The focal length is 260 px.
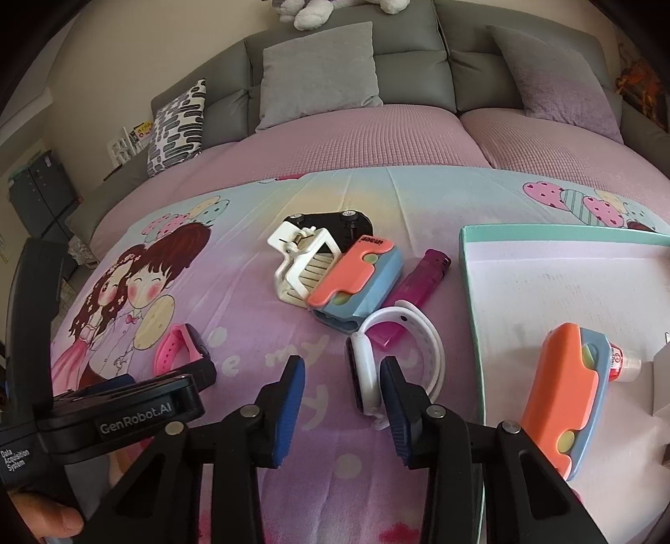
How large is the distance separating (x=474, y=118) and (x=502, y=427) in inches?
30.26

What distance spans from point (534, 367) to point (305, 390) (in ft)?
0.43

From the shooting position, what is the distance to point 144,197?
2.243 ft

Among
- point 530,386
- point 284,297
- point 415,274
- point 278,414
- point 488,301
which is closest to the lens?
point 278,414

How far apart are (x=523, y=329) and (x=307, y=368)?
131 mm

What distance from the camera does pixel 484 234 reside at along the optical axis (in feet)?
0.47

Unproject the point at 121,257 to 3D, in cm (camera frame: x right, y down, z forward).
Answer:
(-37.4, -6.5, 32.1)

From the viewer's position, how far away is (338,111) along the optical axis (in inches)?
22.91

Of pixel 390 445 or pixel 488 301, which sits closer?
pixel 390 445

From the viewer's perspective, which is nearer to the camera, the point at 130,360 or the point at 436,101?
the point at 130,360

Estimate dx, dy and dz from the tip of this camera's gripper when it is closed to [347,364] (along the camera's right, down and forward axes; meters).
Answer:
(0.003, 0.003, 0.015)

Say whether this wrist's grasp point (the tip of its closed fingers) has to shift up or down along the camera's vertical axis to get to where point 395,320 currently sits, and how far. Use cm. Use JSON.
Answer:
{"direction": "up", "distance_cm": 2.3}

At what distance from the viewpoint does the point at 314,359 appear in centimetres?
15.1

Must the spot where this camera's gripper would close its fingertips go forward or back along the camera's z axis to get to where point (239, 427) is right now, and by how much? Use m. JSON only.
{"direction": "back", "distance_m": 0.061}

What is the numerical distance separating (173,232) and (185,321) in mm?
198

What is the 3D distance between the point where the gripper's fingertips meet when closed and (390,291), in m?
0.06

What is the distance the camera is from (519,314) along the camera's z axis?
0.13 meters

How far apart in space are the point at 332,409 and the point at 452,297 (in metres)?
0.10

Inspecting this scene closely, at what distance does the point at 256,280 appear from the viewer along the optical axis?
0.20 meters

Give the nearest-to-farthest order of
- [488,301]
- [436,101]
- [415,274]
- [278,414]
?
[278,414]
[488,301]
[415,274]
[436,101]

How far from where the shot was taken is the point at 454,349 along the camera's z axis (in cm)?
13.2

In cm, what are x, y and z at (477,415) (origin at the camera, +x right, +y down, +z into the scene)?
(6.8, 5.9, 10.5)

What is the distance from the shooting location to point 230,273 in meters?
0.22

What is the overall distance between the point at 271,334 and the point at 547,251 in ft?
0.68

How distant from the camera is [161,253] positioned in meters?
0.28

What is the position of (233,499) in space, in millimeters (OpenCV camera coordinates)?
(-25, 47, 42)

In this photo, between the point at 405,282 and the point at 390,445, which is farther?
the point at 405,282
